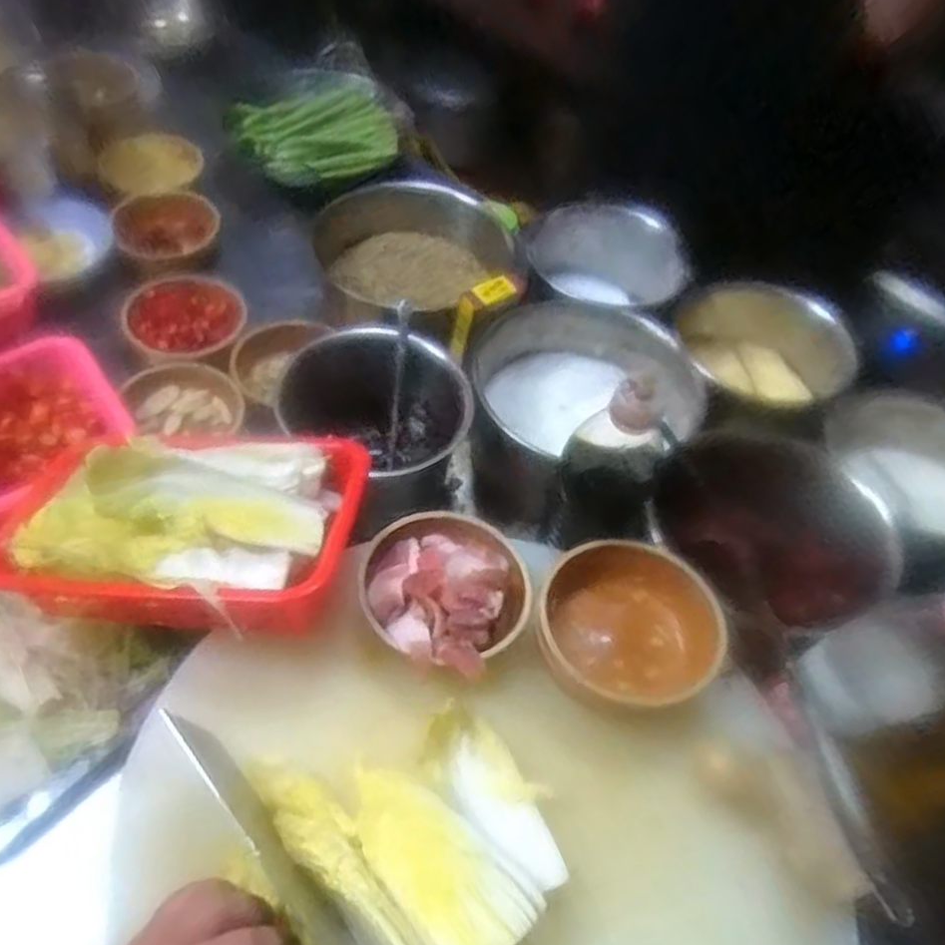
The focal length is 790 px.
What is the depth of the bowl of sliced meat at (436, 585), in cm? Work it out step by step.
Edge pixels: (360, 596), (532, 596)
Real size ≈ 11.7 cm
Size in the image = 532 - 360 = 172 px
Depth = focal length · real size / size in the image = 790 · 11.7 / 172 = 53.7 cm
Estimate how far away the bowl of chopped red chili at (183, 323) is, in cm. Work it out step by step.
Edge pixels: (120, 317), (248, 317)
Real size ≈ 12.7 cm
Size in the image = 248 - 120 = 128 px
Depth = focal length · real size / size in the image = 790 · 12.7 / 128 = 78.4 cm
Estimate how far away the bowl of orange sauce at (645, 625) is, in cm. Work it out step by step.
Edge pixels: (540, 627), (727, 627)
Real size ≈ 12.5 cm
Size in the image = 727 - 540 = 187 px
Depth = focal length · real size / size in the image = 790 · 12.5 / 187 = 52.8 cm
